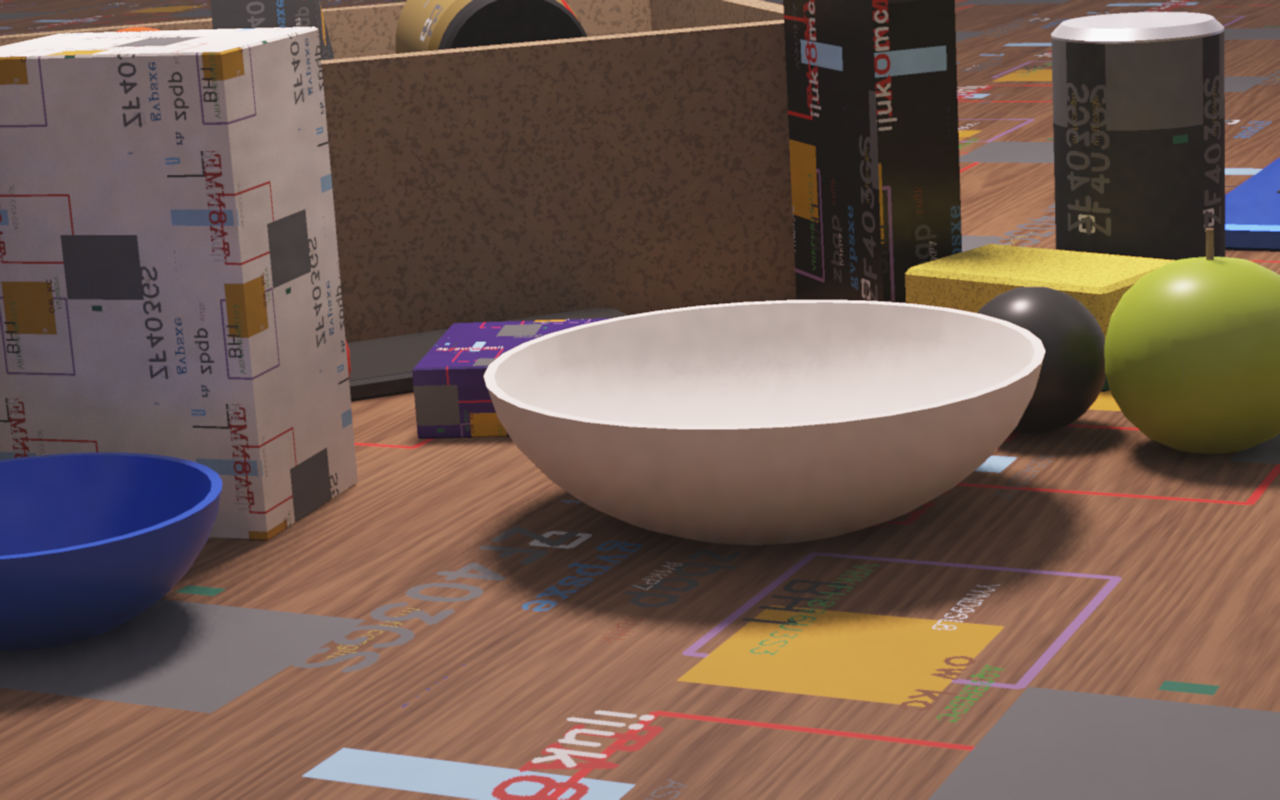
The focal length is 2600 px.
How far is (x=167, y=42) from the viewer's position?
0.818 metres

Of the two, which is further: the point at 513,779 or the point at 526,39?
the point at 526,39

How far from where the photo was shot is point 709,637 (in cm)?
70.2

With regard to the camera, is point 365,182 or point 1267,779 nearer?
point 1267,779

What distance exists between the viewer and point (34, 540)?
78.4 cm

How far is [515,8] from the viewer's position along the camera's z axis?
1.141 metres

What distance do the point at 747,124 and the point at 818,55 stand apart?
0.073 metres

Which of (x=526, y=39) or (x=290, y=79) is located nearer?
(x=290, y=79)

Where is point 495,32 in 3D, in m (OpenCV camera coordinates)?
(-0.063, -0.161, 1.141)

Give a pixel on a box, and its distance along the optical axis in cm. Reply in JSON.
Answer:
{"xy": [176, 262], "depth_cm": 80.2}

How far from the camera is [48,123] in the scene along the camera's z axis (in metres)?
0.805

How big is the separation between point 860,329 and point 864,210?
0.499 feet

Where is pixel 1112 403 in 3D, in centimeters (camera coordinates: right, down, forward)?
(16.8, 0.1, 92.3)

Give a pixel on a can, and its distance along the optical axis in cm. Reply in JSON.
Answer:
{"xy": [1139, 134], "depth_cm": 98.8}

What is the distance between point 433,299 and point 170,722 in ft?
1.448

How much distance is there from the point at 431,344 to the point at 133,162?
0.264 meters

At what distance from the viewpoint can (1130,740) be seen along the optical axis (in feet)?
2.009

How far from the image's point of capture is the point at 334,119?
3.467ft

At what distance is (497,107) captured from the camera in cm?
107.5
